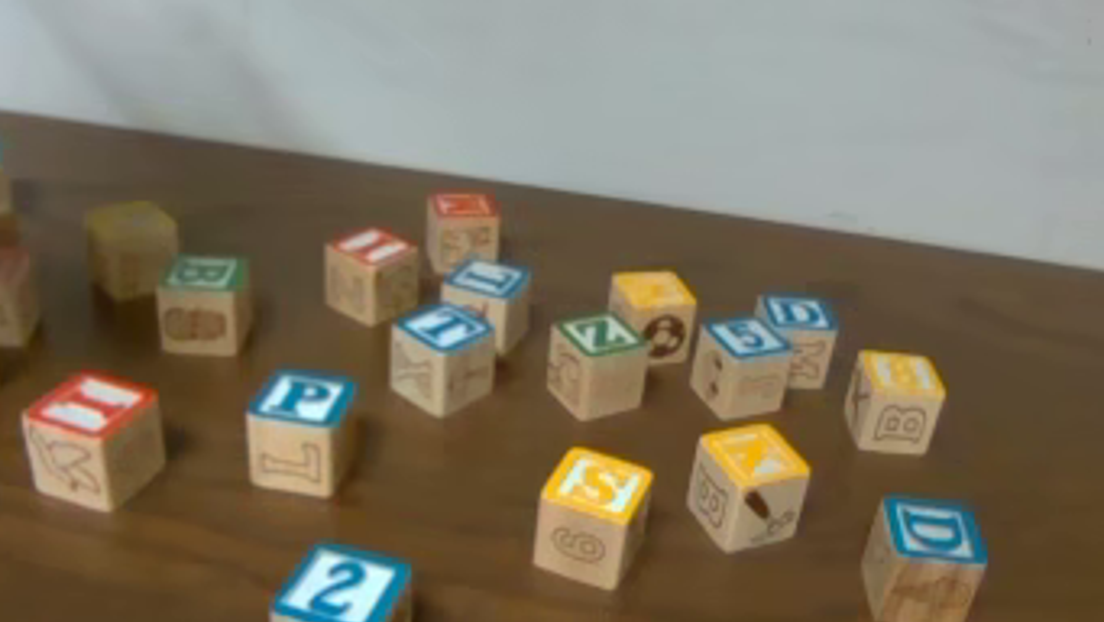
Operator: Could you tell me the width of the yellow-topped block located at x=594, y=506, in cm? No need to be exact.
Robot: I'd put it at 4 cm.
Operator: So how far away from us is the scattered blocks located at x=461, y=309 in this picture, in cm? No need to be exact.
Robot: Approximately 42 cm.
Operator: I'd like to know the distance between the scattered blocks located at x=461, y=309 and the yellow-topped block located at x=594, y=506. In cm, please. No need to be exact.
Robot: roughly 12 cm
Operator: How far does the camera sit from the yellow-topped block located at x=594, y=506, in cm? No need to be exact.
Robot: That's 33 cm.
